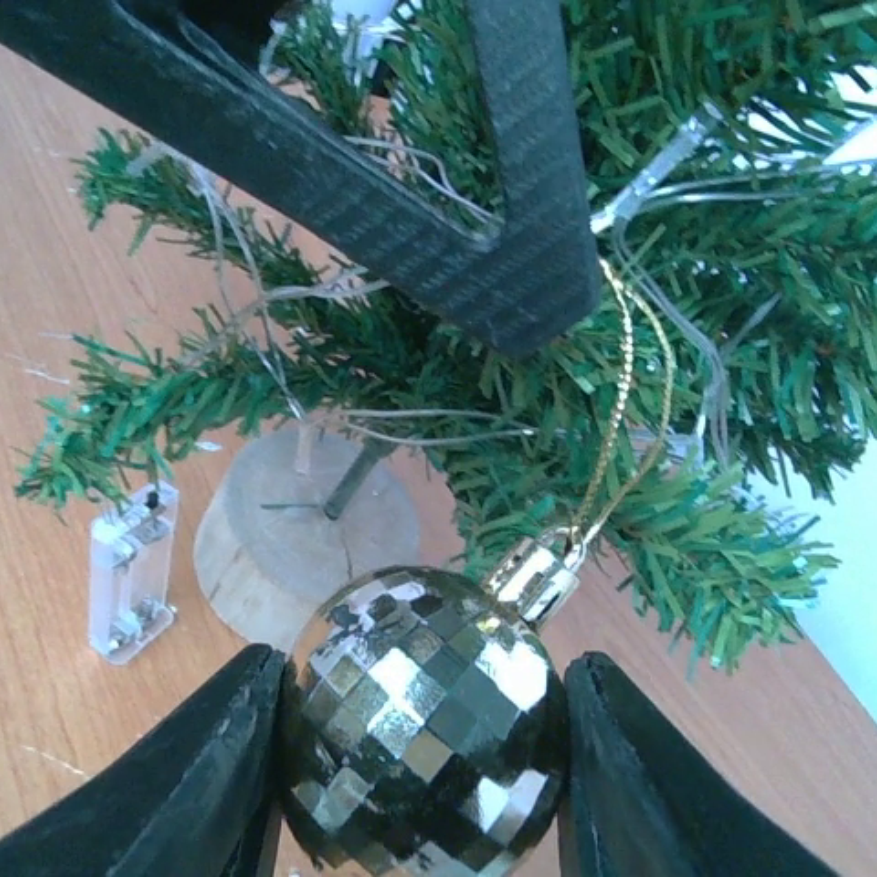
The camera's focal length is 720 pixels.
Question: If a point cloud filter discards everything nearer than a cutoff distance, which of the tree or the ball could survive while the other is cut? Format: JSON
Answer: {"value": "the tree"}

Question: If the ball were pushed directly away from the tree, would it move to the right or left in the image? Format: JSON
Answer: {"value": "left"}

Question: If the arm was aimed at the tree but stopped at the ball, on which side of its target did it miss, right or left? Format: JSON
Answer: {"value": "left"}

Question: If a cord tied at the lens exactly reached the tree, would it be too short for the ball? Format: JSON
Answer: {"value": "no"}

